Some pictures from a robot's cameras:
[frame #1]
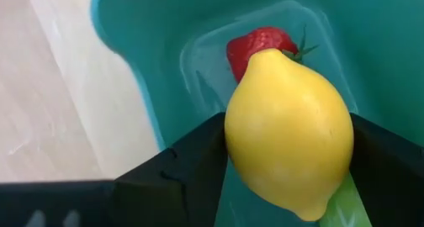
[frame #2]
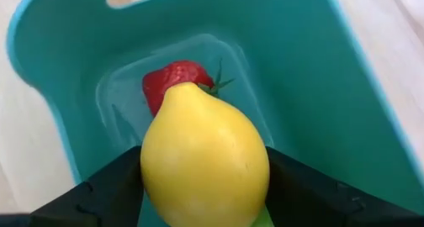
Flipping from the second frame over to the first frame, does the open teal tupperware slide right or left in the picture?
Right
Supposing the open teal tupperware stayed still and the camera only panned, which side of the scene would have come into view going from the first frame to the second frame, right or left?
Right
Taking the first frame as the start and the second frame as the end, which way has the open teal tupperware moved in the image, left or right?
Left
